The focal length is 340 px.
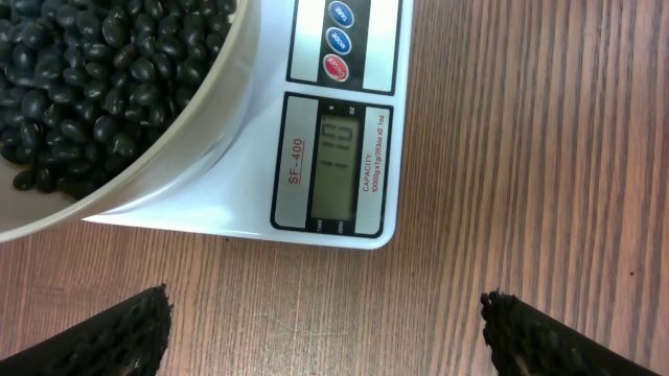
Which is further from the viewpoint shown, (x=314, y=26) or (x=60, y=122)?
(x=314, y=26)

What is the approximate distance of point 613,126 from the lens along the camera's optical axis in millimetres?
187

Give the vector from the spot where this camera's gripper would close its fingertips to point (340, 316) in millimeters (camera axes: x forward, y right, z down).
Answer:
(86, 3, 35)

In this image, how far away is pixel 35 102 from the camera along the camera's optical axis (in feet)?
0.437

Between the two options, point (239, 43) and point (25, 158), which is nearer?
point (239, 43)

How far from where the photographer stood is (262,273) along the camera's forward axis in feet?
0.602

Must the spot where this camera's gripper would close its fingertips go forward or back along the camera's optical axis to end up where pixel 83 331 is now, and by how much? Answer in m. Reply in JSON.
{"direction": "back", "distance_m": 0.029}

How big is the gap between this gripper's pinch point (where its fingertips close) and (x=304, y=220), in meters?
0.074

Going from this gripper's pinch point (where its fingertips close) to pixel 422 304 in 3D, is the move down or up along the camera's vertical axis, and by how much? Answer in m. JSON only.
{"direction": "down", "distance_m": 0.028}

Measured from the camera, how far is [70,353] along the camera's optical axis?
6.2cm

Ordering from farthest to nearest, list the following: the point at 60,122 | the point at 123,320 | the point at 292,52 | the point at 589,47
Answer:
the point at 589,47 > the point at 292,52 > the point at 60,122 > the point at 123,320

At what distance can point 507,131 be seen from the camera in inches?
7.36

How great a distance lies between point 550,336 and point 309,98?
0.450 feet

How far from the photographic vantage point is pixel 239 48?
0.093 meters

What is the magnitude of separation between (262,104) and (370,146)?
0.187 feet

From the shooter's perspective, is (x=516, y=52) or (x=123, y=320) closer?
(x=123, y=320)

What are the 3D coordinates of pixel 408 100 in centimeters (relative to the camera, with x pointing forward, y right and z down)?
(18.8, 4.0, -4.9)

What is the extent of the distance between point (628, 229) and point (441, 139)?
4.44 inches

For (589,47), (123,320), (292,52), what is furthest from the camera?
(589,47)

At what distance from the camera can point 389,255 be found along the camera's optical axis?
183mm

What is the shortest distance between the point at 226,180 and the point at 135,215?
0.153 ft

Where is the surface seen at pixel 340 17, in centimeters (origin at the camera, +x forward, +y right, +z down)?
(17.3, 0.2, -8.8)

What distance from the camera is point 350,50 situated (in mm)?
173

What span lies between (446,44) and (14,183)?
0.215 m

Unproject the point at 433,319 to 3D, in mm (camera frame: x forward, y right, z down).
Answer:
(181, 52, 69)

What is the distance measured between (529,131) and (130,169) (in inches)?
7.52

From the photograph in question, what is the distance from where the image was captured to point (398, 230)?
0.184 metres
